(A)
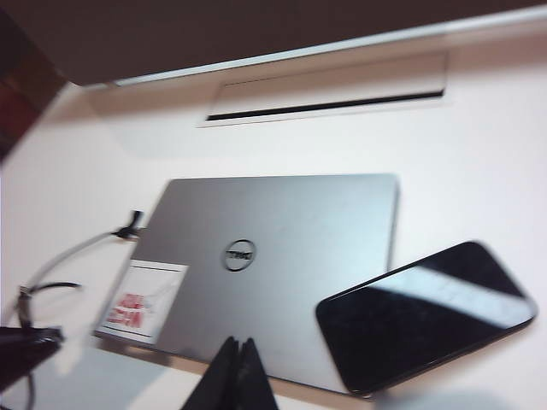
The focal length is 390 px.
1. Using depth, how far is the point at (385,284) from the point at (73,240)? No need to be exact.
approx 19 in
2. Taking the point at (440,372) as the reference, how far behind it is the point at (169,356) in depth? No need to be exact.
Looks like 4 in.
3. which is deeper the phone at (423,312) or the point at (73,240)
the point at (73,240)
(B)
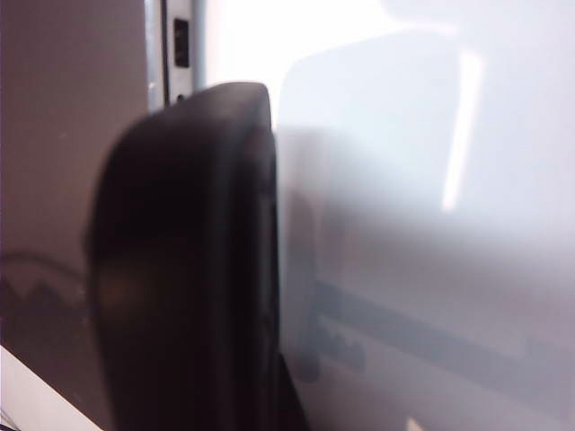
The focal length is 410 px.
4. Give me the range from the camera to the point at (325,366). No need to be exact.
Roughly 5 in from the viewpoint.
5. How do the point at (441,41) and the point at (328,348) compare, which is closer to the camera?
The point at (441,41) is closer.
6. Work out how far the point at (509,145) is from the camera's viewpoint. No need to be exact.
4 in.
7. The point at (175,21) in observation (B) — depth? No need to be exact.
Looks like 5 in.
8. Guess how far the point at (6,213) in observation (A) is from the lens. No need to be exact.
It's 28 in away.
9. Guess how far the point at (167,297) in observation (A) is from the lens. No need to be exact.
Estimated at 17 in.
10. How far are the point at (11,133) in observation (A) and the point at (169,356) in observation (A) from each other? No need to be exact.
Around 104 in, point to point.
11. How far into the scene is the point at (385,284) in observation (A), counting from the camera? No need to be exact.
About 13 in.
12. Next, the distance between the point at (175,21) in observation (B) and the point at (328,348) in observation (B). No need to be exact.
Around 4 in.
